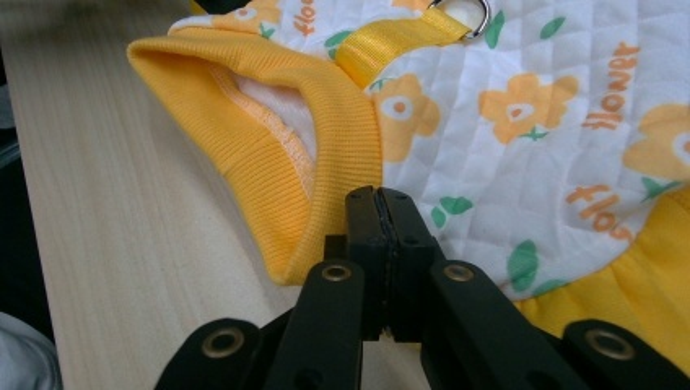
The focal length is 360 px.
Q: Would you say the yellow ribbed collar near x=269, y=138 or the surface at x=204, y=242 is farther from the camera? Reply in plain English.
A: Depth comparison of the yellow ribbed collar near x=269, y=138 and the surface at x=204, y=242: the farther is the surface at x=204, y=242.
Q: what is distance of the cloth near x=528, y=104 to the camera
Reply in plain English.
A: Along the camera's viewing axis, the cloth near x=528, y=104 is 12.8 centimetres out.
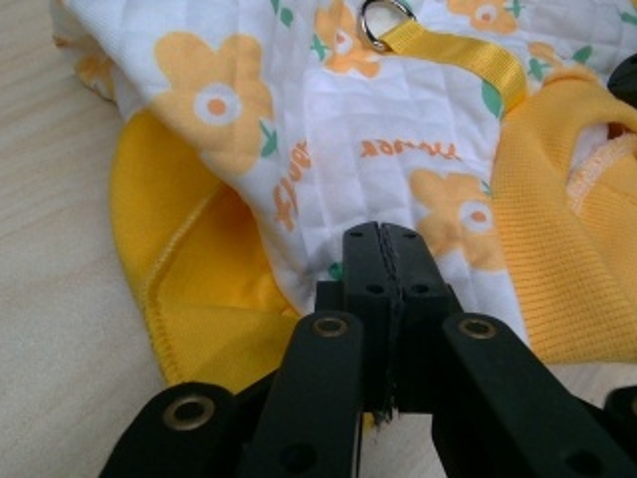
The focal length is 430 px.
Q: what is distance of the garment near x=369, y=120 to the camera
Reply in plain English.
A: Along the camera's viewing axis, the garment near x=369, y=120 is 10.4 centimetres out.
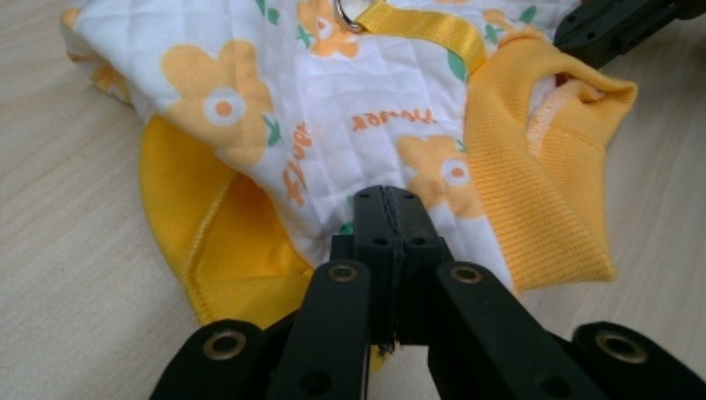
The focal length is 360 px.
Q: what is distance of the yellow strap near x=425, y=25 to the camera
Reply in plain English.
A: Along the camera's viewing axis, the yellow strap near x=425, y=25 is 12.7 centimetres out.
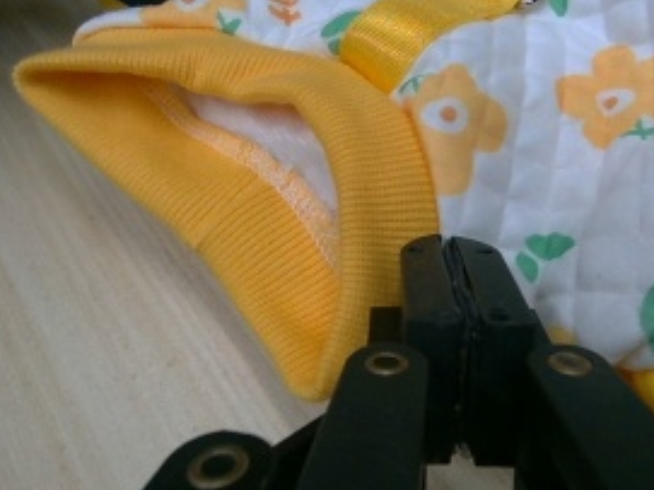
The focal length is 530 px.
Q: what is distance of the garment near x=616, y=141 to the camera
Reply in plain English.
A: Along the camera's viewing axis, the garment near x=616, y=141 is 9.2 centimetres out.
